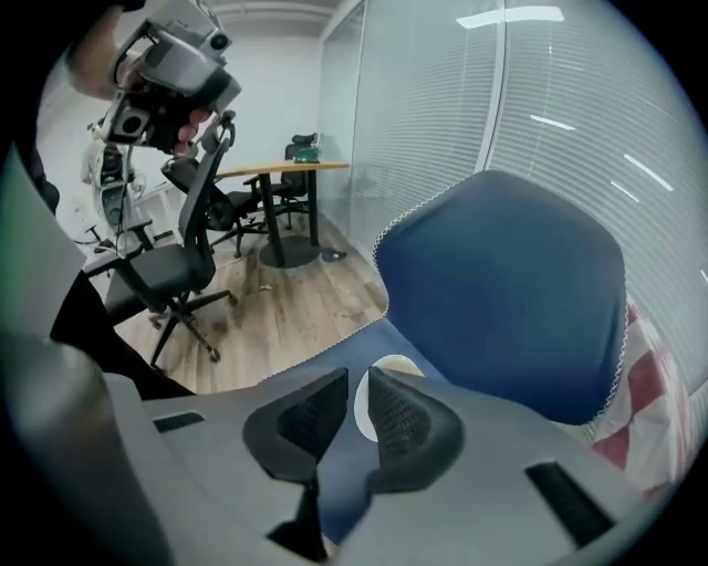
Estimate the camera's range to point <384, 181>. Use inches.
Estimated at 39.7 inches.
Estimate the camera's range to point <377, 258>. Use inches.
Estimated at 13.5 inches.
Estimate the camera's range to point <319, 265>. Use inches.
Estimated at 55.9 inches.
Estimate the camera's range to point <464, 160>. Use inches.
Estimated at 20.8 inches.
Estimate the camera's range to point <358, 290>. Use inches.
Estimated at 49.8 inches.
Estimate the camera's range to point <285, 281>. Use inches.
Estimated at 48.6 inches.
